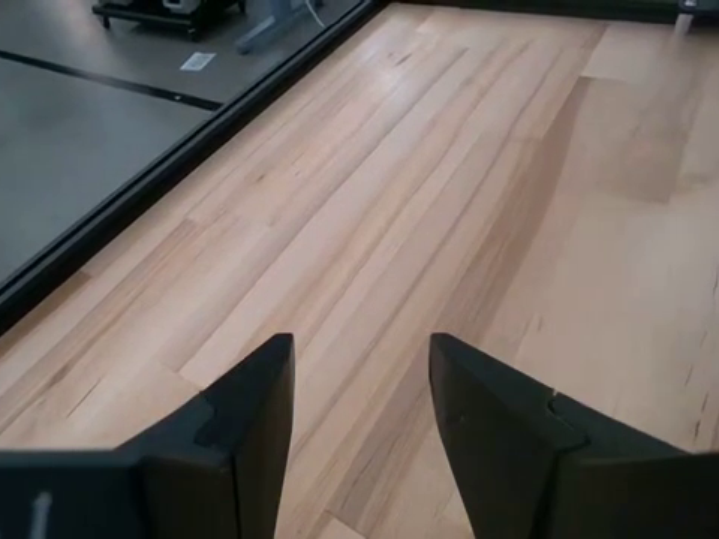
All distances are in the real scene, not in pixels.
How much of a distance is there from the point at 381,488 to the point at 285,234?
18.6 centimetres

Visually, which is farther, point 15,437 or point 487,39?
point 487,39

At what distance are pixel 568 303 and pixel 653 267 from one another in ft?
0.19

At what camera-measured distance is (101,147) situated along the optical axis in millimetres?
2069

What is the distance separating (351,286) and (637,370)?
0.527 ft

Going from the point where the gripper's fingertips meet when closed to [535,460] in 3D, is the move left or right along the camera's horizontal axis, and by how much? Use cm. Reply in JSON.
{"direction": "right", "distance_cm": 2.2}

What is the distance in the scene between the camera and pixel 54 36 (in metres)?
3.03

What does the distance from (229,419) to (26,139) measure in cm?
272.3

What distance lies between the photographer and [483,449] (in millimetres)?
80

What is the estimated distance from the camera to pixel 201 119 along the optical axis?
7.012 feet

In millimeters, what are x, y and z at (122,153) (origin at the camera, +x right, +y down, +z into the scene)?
(-1029, -503, 2023)

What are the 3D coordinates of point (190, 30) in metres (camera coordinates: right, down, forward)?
(-0.966, -1.368, 2.704)

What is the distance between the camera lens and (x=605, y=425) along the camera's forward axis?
6.6cm

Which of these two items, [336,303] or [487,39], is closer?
[336,303]

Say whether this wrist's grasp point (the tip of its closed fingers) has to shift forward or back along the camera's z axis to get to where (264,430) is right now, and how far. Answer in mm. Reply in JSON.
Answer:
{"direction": "back", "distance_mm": 37}

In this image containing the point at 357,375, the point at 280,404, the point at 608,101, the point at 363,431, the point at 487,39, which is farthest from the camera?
the point at 487,39

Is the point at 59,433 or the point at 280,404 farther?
the point at 59,433

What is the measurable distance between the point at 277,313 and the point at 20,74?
330.8 cm

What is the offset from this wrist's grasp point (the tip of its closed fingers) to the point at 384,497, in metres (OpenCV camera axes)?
(0.010, 0.086, 0.114)

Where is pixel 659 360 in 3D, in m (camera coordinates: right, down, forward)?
(0.153, 0.047, 0.259)

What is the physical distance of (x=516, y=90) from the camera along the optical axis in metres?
0.44

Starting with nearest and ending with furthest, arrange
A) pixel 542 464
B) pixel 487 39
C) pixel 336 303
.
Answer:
pixel 542 464
pixel 336 303
pixel 487 39

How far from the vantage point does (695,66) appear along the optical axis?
0.44 meters

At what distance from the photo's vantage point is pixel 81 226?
352 millimetres

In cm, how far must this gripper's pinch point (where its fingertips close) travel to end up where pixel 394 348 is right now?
17.0

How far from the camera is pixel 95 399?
0.885 feet

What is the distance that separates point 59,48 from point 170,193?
130.47 inches
